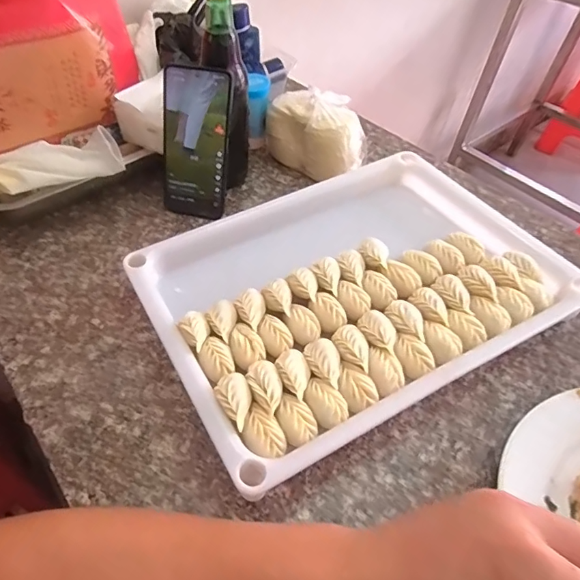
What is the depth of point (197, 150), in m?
0.513
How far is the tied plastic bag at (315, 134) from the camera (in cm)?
59.3
